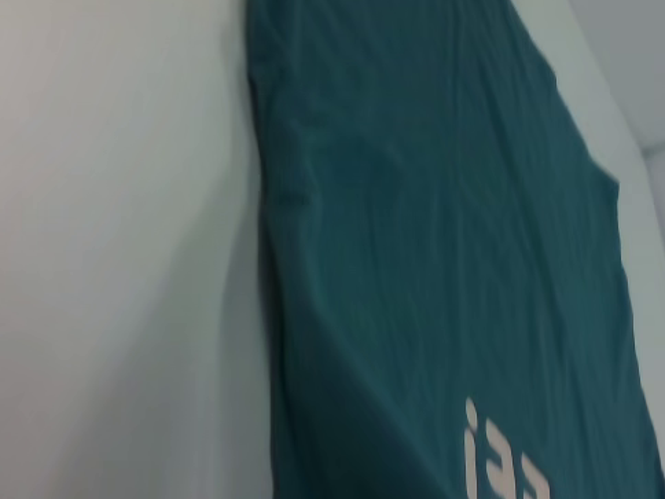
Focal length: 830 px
### Which is closer to the camera if you compare the shirt at pixel (429, 285) and the surface at (99, 80)? Answer in a sentence.
Looking at the shirt at pixel (429, 285) and the surface at (99, 80), what sits nearer the lens is the surface at (99, 80).

### From the shirt at pixel (429, 285), how far is the surface at (660, 441)? Roughly is fine. Answer in a sentence.
The vector from the shirt at pixel (429, 285) to the surface at (660, 441) has a length of 437 millimeters.

### what is distance of the surface at (660, 441) to the camera
Roughly is fine. Answer in a sentence.
The camera's distance to the surface at (660, 441) comes out to 704 millimeters.

### In this picture, how far from the camera is the surface at (29, 263)? Roughly is fine. Answer in a sentence.
The estimated depth of the surface at (29, 263) from the camera is 184 millimeters.

### Tell me the distance from the camera to the surface at (496, 202). Roughly is fine. Answer in a sentence.
In this image, the depth of the surface at (496, 202) is roughly 496 millimeters.

### Depth reading at the surface at (157, 388)? Roughly is fine. Answer in a sentence.
From the lens, the surface at (157, 388) is about 206 millimeters away.

### How much distance separates the camera from the surface at (562, 309)? Roughly is fine. Answer in a sentence.
The surface at (562, 309) is at a depth of 542 millimeters.

### Is it more than 100 millimeters from the camera to the surface at (248, 426)? Reply YES or NO.
YES

